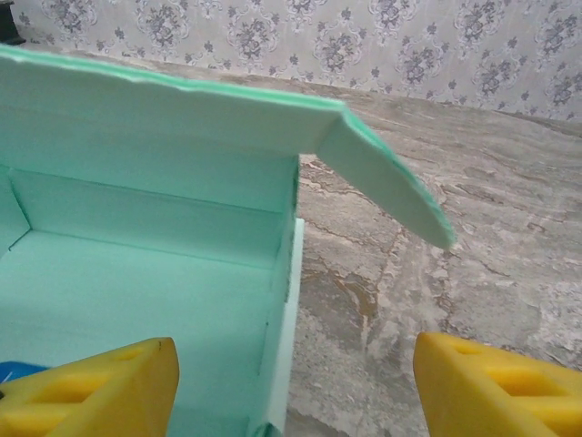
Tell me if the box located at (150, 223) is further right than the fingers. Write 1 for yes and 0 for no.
0
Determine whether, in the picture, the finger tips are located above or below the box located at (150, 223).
In the picture, the finger tips are below the box located at (150, 223).
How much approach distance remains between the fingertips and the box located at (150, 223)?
Something like 98 millimetres.
